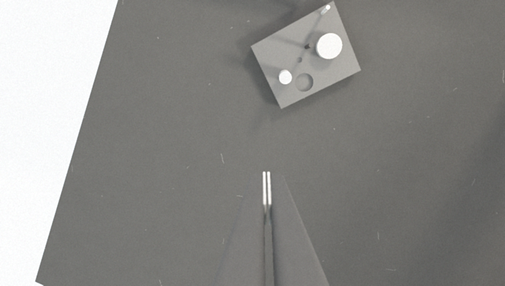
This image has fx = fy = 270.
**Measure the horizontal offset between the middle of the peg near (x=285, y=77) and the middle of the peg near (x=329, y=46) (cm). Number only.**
7.3

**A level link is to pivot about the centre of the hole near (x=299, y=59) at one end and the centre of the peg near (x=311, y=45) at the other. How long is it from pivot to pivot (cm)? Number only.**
2.0

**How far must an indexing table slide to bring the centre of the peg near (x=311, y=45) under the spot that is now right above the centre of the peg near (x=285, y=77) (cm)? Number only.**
5.0

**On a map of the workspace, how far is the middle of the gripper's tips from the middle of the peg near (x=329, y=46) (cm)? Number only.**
9.3

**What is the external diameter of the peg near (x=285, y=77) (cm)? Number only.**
1.6

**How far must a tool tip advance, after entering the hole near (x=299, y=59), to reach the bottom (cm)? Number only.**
0.3

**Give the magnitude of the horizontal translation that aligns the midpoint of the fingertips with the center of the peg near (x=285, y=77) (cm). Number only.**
2.1

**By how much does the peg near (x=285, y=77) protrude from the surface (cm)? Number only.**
5.5

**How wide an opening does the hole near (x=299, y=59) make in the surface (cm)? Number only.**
0.8

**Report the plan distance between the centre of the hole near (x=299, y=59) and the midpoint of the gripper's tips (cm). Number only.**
5.2

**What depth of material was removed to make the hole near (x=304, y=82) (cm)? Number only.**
0.6

